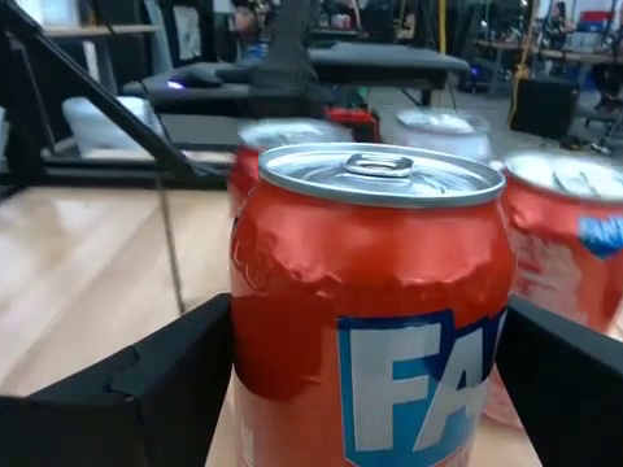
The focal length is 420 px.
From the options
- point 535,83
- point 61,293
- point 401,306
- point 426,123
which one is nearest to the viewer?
point 401,306

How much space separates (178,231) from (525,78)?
341.4cm

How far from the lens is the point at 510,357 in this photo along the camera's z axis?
0.300 ft

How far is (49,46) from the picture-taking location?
1.709 ft

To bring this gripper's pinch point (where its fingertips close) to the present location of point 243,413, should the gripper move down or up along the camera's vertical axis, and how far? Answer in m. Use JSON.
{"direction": "down", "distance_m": 0.022}

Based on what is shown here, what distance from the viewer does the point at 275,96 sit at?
0.523 meters

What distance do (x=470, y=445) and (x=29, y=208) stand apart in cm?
59.7

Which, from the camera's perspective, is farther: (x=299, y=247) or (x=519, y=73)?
(x=519, y=73)

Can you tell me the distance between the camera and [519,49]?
324.3 centimetres

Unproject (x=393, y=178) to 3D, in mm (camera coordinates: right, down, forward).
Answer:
(16, -11, 82)

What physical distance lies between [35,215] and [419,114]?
47.7cm

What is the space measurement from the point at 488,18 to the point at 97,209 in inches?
144.68

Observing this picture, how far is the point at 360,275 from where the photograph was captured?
71 millimetres

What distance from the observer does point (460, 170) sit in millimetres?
89

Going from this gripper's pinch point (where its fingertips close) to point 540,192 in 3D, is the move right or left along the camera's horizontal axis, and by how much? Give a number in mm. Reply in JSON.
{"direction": "right", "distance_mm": 80}

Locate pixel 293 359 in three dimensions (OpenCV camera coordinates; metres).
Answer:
(-0.003, 0.024, 0.078)

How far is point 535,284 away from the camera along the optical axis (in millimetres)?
176

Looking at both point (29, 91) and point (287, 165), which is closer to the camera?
point (287, 165)

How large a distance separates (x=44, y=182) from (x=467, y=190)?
2.158 feet

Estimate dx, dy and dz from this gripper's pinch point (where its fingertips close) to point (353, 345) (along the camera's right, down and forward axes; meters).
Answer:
(-0.008, 0.001, -0.035)

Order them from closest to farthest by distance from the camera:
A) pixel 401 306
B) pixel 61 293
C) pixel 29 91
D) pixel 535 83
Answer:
1. pixel 401 306
2. pixel 61 293
3. pixel 29 91
4. pixel 535 83

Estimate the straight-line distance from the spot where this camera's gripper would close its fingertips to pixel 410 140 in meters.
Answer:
0.154

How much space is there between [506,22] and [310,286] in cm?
395.4

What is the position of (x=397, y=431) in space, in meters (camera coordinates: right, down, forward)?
(0.016, 0.037, 0.078)

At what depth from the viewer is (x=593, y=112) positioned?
326.9 centimetres

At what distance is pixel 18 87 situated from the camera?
54.3cm

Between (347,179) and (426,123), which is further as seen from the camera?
(426,123)
